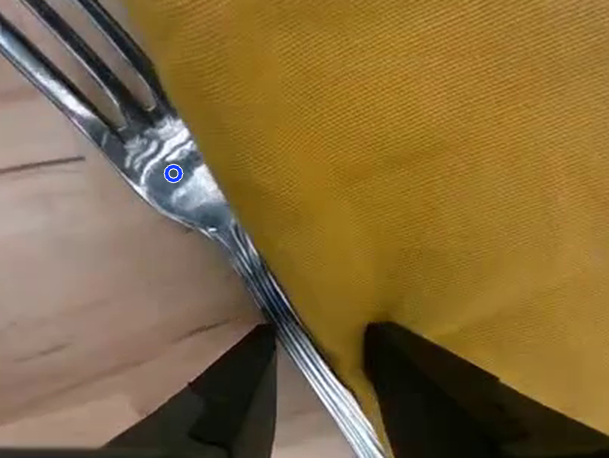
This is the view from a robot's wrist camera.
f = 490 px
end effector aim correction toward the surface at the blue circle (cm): left: 3.2, up: 3.8
